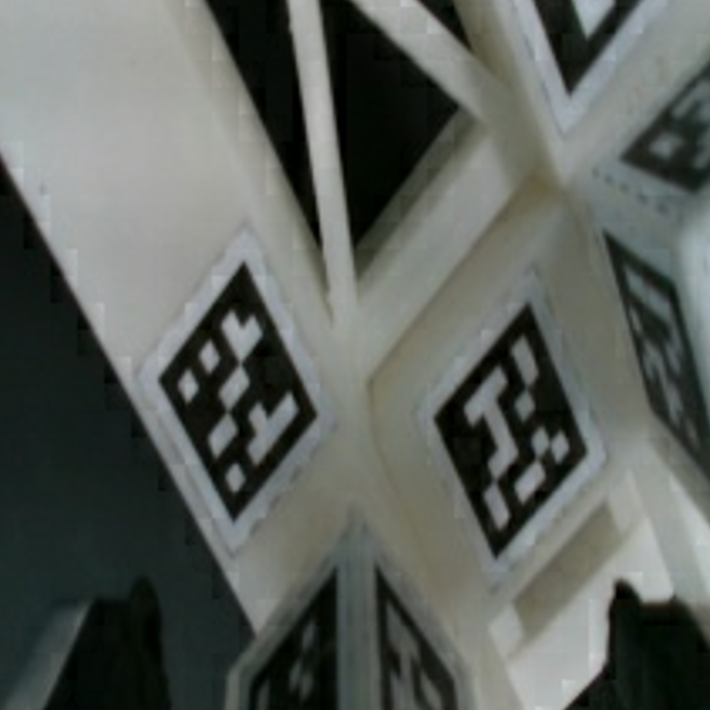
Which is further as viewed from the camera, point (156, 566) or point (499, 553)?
point (156, 566)

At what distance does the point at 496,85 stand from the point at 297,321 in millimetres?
41

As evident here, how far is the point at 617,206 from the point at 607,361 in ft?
0.07

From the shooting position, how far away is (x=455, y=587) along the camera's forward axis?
10.0cm

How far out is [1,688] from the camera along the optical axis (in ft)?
0.73

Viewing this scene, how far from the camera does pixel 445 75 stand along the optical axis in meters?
0.09

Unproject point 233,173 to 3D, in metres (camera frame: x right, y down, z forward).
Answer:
(-0.020, -0.017, 0.086)

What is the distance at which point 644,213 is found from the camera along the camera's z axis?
0.07 meters

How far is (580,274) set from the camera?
8.9cm

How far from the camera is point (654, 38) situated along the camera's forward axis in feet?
0.27

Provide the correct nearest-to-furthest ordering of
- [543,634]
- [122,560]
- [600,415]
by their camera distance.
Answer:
1. [600,415]
2. [543,634]
3. [122,560]

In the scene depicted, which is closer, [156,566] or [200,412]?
[200,412]

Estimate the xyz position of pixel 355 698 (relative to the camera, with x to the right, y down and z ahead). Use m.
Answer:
(0.000, 0.024, 0.067)

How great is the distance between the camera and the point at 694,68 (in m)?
0.08

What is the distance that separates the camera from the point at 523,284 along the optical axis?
0.295ft

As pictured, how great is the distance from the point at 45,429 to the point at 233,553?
0.465ft

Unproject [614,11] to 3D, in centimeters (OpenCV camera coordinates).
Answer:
(3.9, -2.9, 8.1)

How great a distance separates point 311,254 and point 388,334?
0.02 m

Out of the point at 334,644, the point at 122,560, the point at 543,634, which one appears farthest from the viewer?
the point at 122,560

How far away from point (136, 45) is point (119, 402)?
0.447 ft

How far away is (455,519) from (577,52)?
0.160ft

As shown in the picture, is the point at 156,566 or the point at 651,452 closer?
the point at 651,452

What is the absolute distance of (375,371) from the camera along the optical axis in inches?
3.99
